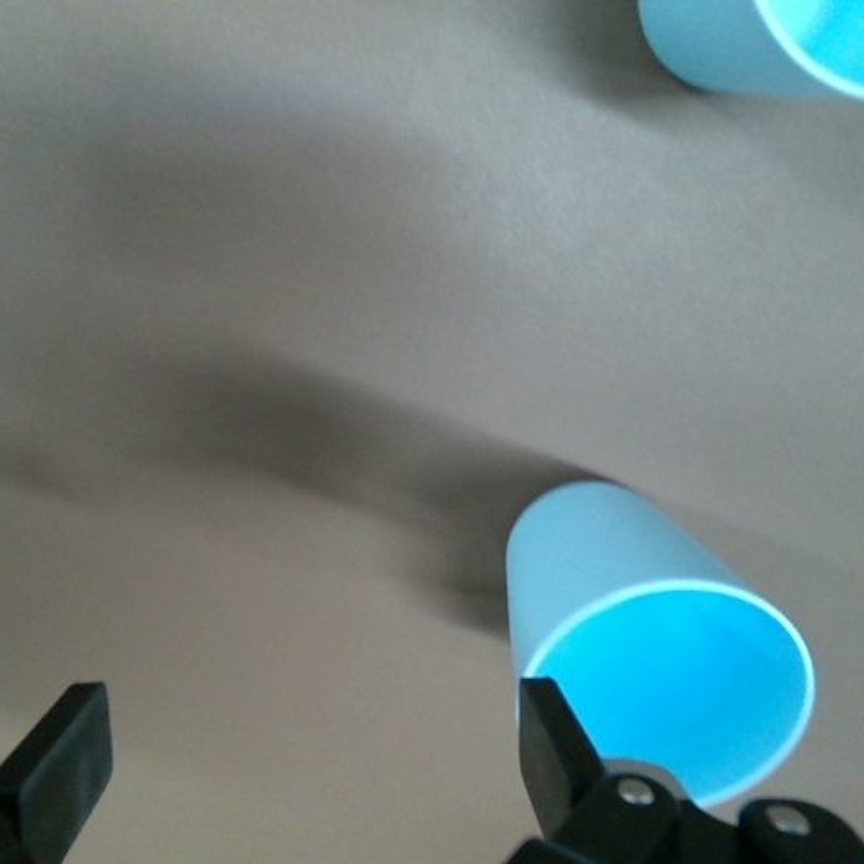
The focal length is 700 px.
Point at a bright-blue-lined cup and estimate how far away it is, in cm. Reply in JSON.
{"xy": [684, 674], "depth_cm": 21.5}
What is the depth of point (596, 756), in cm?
11.5
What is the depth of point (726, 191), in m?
0.21
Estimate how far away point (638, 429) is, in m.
0.24
